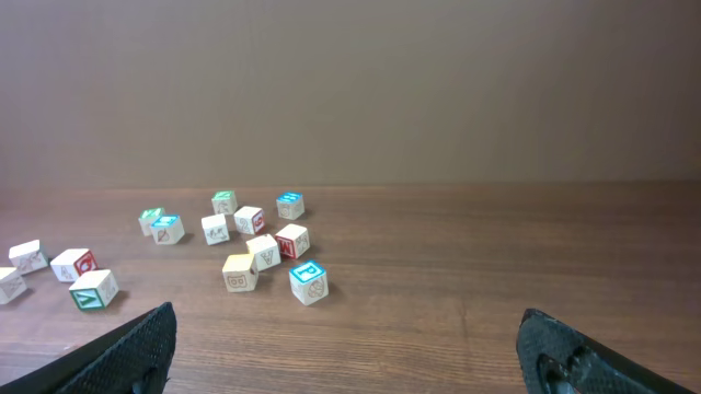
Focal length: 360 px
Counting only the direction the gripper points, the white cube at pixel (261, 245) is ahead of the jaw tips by twenty-nine centimetres.
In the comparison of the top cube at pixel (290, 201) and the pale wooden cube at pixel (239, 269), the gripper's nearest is the pale wooden cube.
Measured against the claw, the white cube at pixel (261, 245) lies left.
